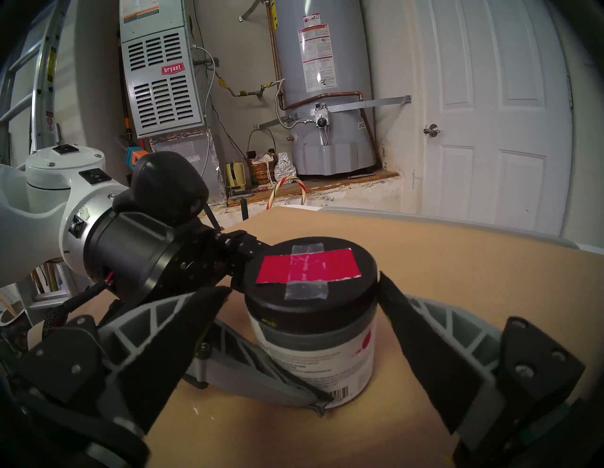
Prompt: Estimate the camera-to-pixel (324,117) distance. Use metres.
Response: Around 1.31 m.

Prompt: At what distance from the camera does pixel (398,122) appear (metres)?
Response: Around 1.41 m.

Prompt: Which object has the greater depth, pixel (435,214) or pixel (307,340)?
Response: Pixel (435,214).

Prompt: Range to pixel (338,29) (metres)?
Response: Around 1.22 m.

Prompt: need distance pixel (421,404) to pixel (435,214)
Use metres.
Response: Around 1.42 m.

